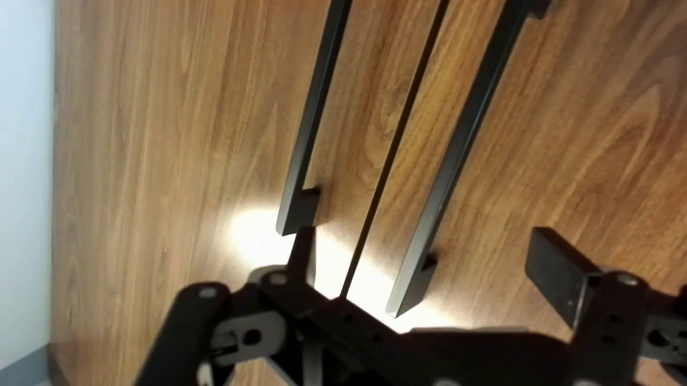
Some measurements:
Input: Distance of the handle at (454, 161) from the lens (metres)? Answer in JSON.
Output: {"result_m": 0.217}
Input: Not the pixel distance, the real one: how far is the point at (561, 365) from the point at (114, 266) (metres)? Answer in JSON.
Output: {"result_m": 0.648}
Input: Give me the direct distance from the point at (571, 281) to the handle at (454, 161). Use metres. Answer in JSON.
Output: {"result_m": 0.101}
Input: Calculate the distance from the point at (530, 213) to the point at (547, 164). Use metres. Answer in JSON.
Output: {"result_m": 0.029}
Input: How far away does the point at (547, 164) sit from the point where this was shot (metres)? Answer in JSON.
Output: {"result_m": 0.214}
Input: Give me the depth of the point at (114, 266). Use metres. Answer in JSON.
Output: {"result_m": 0.590}
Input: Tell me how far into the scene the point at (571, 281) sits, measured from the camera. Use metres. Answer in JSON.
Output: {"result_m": 0.128}
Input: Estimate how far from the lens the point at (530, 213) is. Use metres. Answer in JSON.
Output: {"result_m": 0.223}
